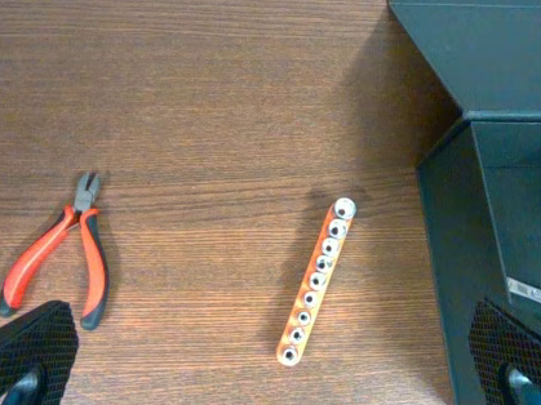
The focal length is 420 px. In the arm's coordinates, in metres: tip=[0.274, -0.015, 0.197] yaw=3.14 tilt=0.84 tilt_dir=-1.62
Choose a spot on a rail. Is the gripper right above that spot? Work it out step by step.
Rail: pixel (316, 279)
Spot straight below the gripper: (257, 335)
Gap right in the image ≈ 0.041 m
Gap up in the image ≈ 0.037 m
Image right, in the arm's axes = (cos(yaw), sin(yaw)) = (cos(3.14), sin(3.14)) = (-1.000, 0.002)
Image up, in the arm's axes = (-sin(yaw), cos(yaw)) = (-0.002, -1.000)
Move = gap right · image right + gap up · image up = 0.041 · (-1.000, 0.002) + 0.037 · (-0.002, -1.000) = (-0.041, -0.037) m
Goal = tip + move = (0.274, -0.015) + (-0.041, -0.037) = (0.233, -0.052) m
Distance to move = √((-0.041)² + (-0.037)²) = 0.055 m
Lined up (within 0.02 m)? 0.055 ≥ 0.02, so no
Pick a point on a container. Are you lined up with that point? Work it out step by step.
Container: pixel (533, 57)
Spot straight below the gripper: (257, 335)
Gap right in the image ≈ 0.215 m
Gap up in the image ≈ 0.208 m
Image right, in the arm's axes = (cos(yaw), sin(yaw)) = (cos(3.14), sin(3.14)) = (-1.000, 0.002)
Image up, in the arm's axes = (-sin(yaw), cos(yaw)) = (-0.002, -1.000)
Move = gap right · image right + gap up · image up = 0.215 · (-1.000, 0.002) + 0.208 · (-0.002, -1.000) = (-0.215, -0.208) m
Goal = tip + move = (0.274, -0.015) + (-0.215, -0.208) = (0.059, -0.223) m
Distance to move = √((-0.215)² + (-0.208)²) = 0.299 m
Lined up (within 0.02 m)? 0.299 ≥ 0.02, so no
